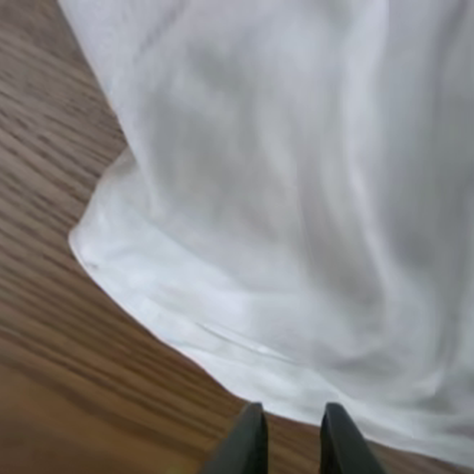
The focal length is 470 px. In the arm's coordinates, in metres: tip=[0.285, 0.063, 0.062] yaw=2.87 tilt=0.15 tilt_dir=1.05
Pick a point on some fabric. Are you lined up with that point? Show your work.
Fabric: at (419, 221)
Where the gripper would land: (304, 240)
Offset right in the image ≈ 0.037 m
Offset up in the image ≈ 0.008 m
Image right, in the arm's axes = (cos(yaw), sin(yaw)) = (cos(2.87), sin(2.87)) = (-0.963, 0.268)
Image up, in the arm's axes = (-sin(yaw), cos(yaw)) = (-0.268, -0.963)
Move = offset right × image right + offset up × image up = 0.037 × (-0.963, 0.268) + 0.008 × (-0.268, -0.963) = (-0.038, 0.002) m
New position = tip + move = (0.285, 0.063) + (-0.038, 0.002) = (0.247, 0.065) m
Length of the move = √((-0.038)² + 0.002²) = 0.038 m
Lined up (within 0.02 m)? 0.038 ≥ 0.02, so no
